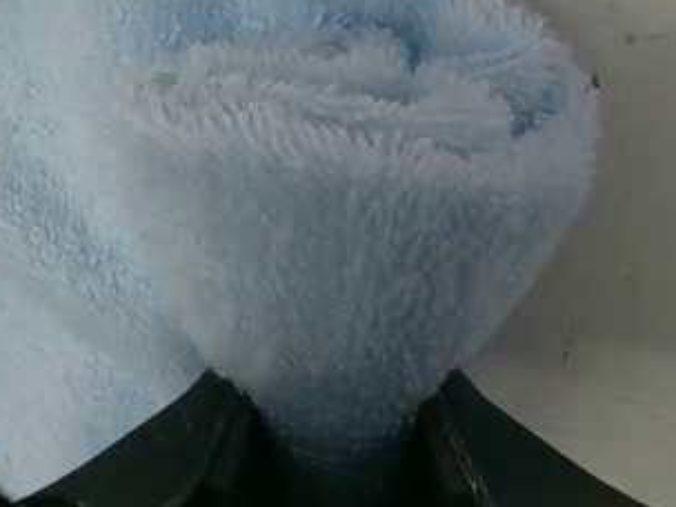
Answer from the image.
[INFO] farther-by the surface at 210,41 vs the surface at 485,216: 3 cm
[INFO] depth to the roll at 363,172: 11 cm
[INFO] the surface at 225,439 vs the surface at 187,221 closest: the surface at 225,439
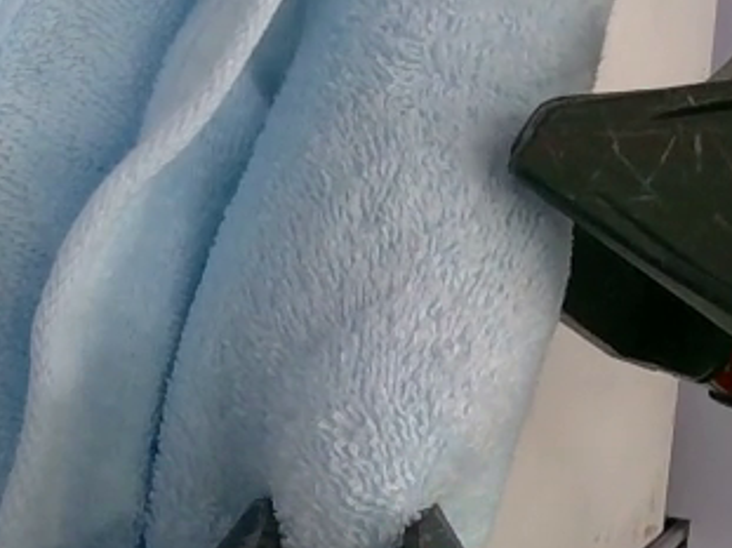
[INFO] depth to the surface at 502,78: 15 cm
